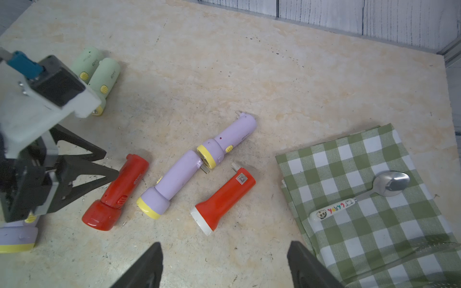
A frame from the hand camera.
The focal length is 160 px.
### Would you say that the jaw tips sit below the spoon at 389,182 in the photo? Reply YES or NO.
YES

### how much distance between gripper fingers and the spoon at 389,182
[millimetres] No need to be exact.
approx. 307 millimeters

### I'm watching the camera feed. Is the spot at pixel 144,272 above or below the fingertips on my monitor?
below

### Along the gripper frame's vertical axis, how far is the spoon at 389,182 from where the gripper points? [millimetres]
66 millimeters down

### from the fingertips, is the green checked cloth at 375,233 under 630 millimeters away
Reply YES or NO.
YES

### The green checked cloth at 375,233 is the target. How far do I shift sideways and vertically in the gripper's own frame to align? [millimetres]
233 millimeters to the right and 132 millimeters down

